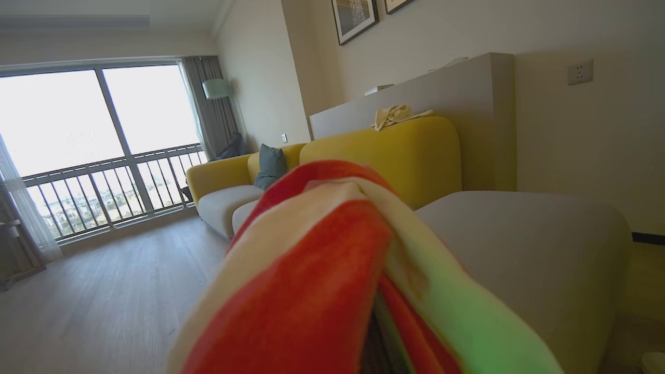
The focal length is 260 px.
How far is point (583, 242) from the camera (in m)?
0.508
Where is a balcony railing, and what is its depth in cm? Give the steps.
Pixel: (95, 195)
Edge pixels: (112, 158), (126, 221)
Span in the image = sqrt((126 - 112)^2 + (221 - 158)^2) = 65 px
True span: about 71.1 cm
Depth = focal length * true span / span in the image = 260 * 71.1 / 65 = 284.4 cm
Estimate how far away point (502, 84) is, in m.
0.975
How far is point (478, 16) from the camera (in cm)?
113.0
